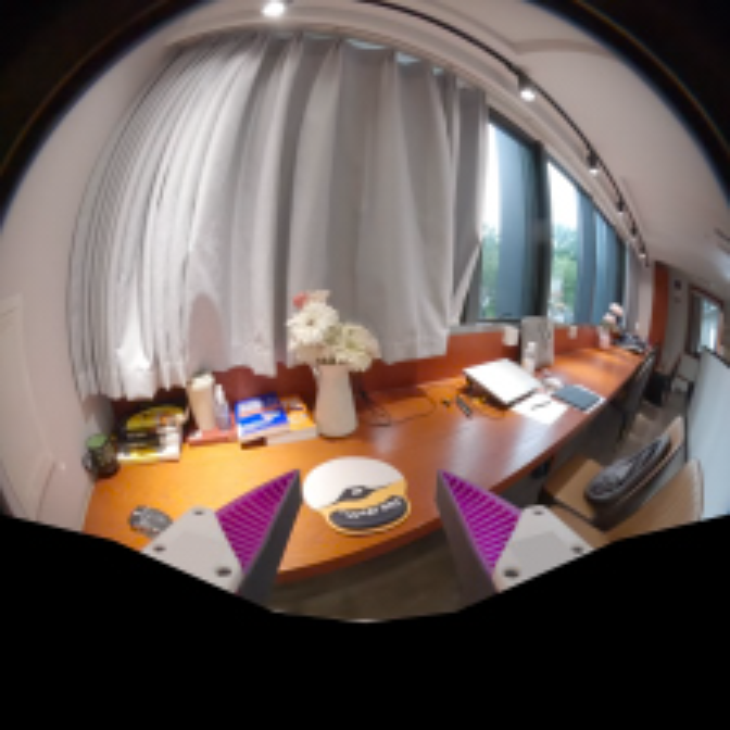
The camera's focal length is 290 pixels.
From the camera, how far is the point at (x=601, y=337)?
198.8 cm

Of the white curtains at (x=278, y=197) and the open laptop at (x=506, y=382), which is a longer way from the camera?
the open laptop

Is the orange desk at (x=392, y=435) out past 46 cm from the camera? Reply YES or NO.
YES

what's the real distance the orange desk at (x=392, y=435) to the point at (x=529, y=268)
139.0 cm

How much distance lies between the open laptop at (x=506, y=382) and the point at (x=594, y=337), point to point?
191.3 cm

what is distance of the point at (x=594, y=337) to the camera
204.4 cm

